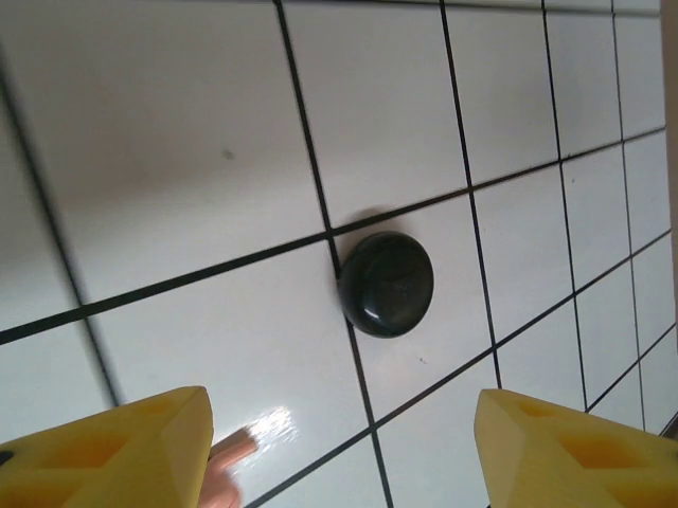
For point x=352, y=144 versus the pink bud near x=228, y=455, closer to the camera is the pink bud near x=228, y=455.
For the black case near x=386, y=284 versus point x=466, y=431, closer to the camera is the black case near x=386, y=284.
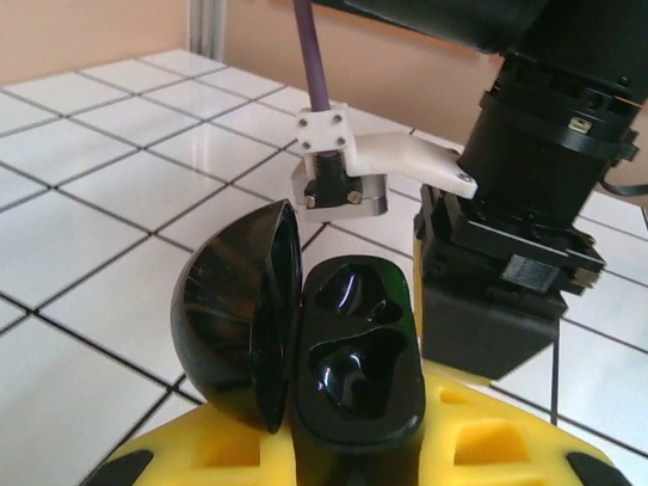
For the open black charging case near x=365, y=424 versus point x=65, y=13, closer to the camera is the open black charging case near x=365, y=424.
For point x=469, y=13 versus point x=123, y=85, closer to the camera is point x=469, y=13.
